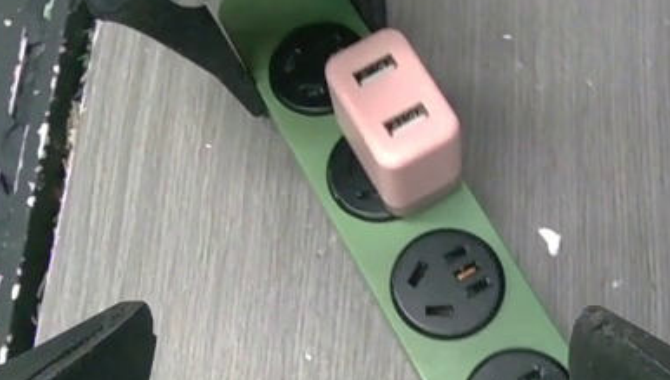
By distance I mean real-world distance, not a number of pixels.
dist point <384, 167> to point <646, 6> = 147 mm
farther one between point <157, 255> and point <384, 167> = point <157, 255>
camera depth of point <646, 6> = 287 mm
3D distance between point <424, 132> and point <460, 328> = 66 mm
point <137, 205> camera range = 298 mm
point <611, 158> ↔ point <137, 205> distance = 181 mm
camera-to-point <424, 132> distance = 208 mm
